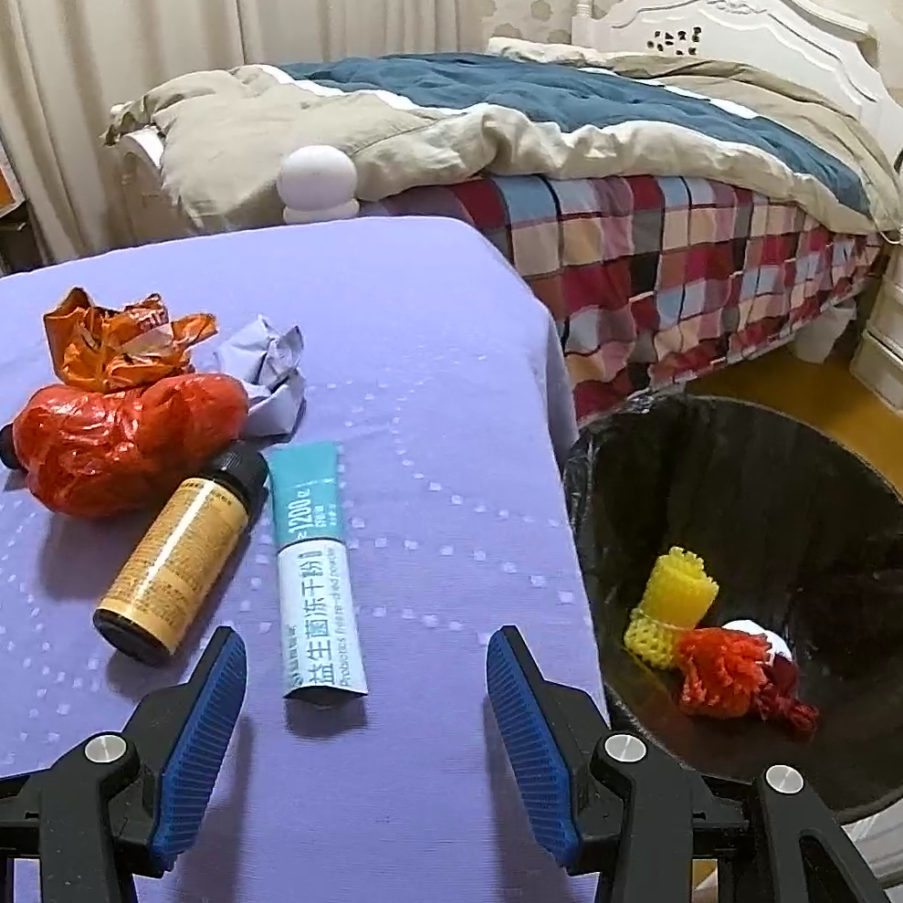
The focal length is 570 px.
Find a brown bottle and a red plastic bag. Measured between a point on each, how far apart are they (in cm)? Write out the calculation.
Brown bottle: pixel (179, 565), depth ≈ 14.1 cm
Red plastic bag: pixel (129, 441), depth ≈ 15.5 cm
Difference across the image ≈ 4.0 cm
Depth difference = 15.5 − 14.1 = 1.4 cm
Total distance = √(difference across the image² + depth difference²) = √(4.0² + 1.4²) = 4.2 cm
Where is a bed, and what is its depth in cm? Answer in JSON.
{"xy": [594, 167], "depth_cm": 49.8}
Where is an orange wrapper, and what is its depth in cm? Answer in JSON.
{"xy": [120, 336], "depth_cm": 19.7}
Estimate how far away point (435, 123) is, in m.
0.412
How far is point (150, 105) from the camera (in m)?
0.882
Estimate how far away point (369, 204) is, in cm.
42.9
